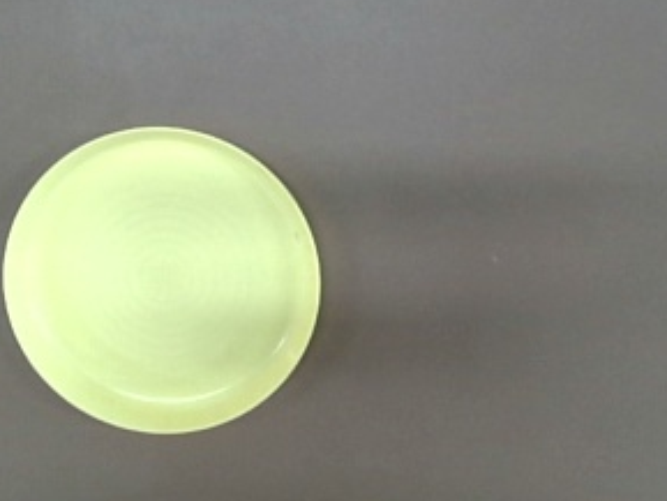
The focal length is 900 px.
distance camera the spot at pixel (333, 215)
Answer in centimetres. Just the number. 53.3
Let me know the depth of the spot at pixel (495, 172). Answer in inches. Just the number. 20.9
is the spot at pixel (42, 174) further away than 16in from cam Yes.
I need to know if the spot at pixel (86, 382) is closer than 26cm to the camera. No.
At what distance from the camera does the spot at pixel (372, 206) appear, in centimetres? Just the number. 53.3
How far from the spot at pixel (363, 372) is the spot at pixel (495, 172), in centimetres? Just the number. 14.6
